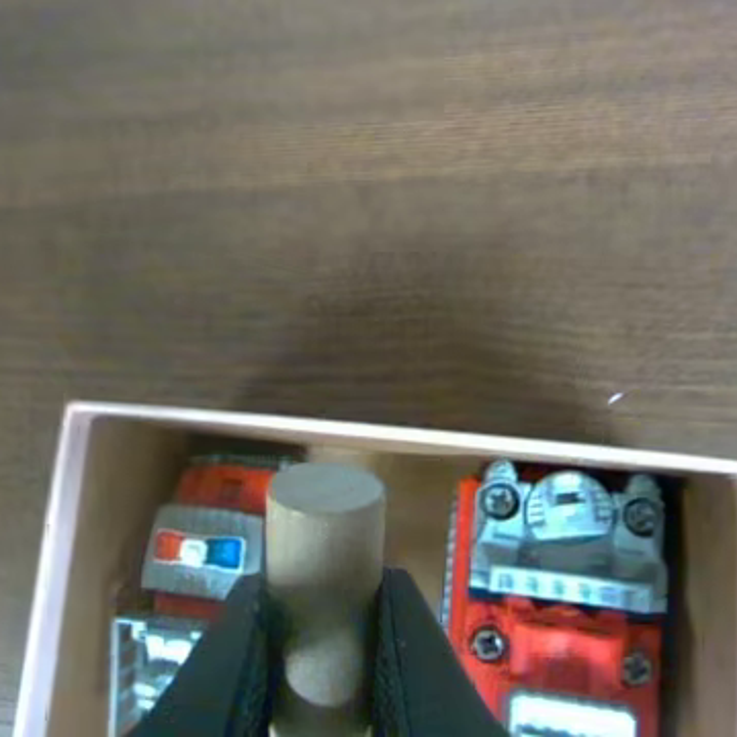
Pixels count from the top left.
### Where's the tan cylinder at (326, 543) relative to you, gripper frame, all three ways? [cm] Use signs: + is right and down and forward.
+0, -2, -1

